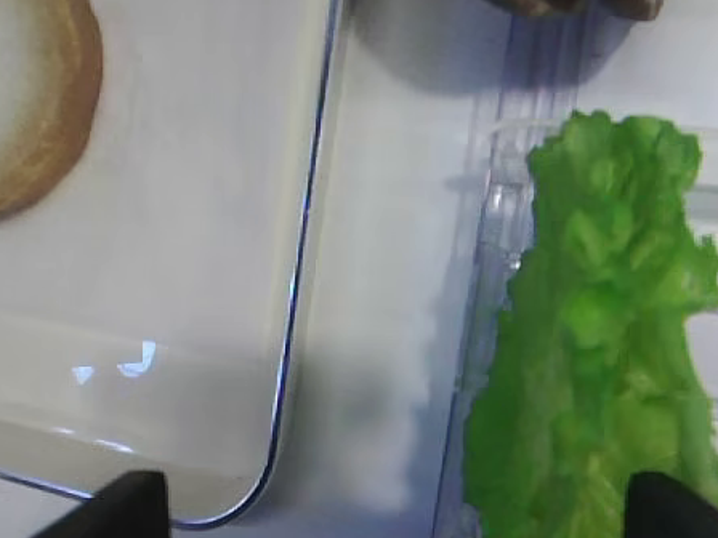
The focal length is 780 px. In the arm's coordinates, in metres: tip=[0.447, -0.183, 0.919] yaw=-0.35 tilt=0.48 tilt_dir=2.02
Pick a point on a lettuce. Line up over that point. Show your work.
Lettuce: at (603, 247)
Going straight down, the gripper lands at: (530, 420)
Error right in the picture ~ 0.028 m
Error up in the picture ~ 0.042 m
Picture right, in the arm's axes = (cos(yaw), sin(yaw)) = (cos(-0.35), sin(-0.35)) = (0.939, -0.343)
Picture up, in the arm's axes = (-sin(yaw), cos(yaw)) = (0.343, 0.939)
Move = error right * picture right + error up * picture up = 0.028 * (0.939, -0.343) + 0.042 * (0.343, 0.939) = (0.041, 0.030) m
New position = tip + move = (0.447, -0.183) + (0.041, 0.030) = (0.488, -0.153) m
Distance to move = sqrt(0.041**2 + 0.030**2) = 0.051 m
Lined up to begin with (within 0.02 m)? 0.051 >= 0.02, so no
